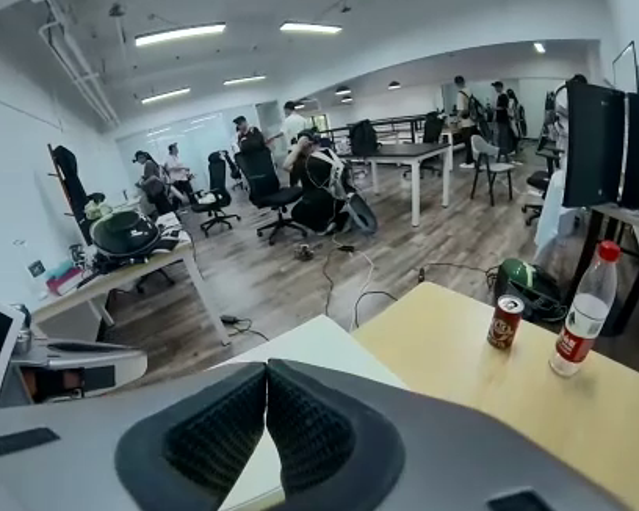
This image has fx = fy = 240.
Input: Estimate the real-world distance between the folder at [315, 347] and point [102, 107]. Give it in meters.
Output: 5.36
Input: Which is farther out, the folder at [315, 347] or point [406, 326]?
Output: point [406, 326]
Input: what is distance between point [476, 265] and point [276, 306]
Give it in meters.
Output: 1.57
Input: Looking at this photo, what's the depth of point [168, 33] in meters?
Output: 1.78
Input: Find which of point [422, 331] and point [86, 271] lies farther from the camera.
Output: point [86, 271]
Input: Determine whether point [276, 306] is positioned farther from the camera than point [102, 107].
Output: No.
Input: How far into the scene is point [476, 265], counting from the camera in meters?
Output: 1.76
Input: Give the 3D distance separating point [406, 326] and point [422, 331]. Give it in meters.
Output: 0.04
